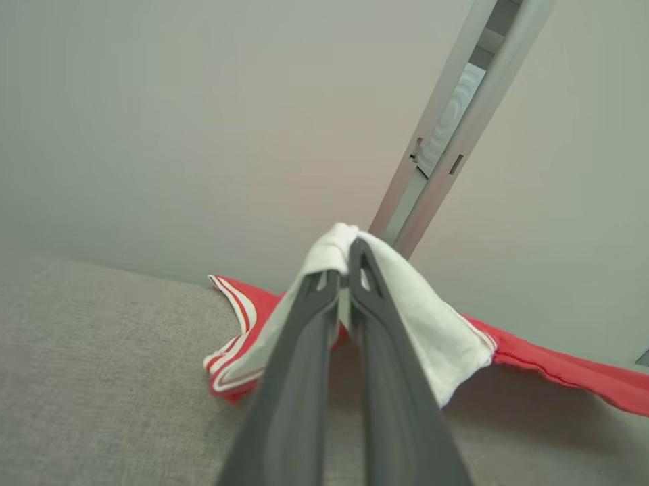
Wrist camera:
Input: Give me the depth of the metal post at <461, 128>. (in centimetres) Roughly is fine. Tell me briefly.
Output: From where the picture was taken, the metal post at <461, 128> is about 49 centimetres away.
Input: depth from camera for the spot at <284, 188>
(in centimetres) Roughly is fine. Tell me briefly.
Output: The distance between the lens and the spot at <284, 188> is 51 centimetres.
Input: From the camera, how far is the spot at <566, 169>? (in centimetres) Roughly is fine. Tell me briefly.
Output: Looking through the camera, the spot at <566, 169> is about 54 centimetres away.
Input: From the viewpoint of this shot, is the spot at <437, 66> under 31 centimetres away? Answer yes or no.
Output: no
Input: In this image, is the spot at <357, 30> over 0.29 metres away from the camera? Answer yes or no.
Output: yes
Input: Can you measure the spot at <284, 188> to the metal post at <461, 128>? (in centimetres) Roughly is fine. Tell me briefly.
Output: As the crow flies, the spot at <284, 188> to the metal post at <461, 128> is 29 centimetres.
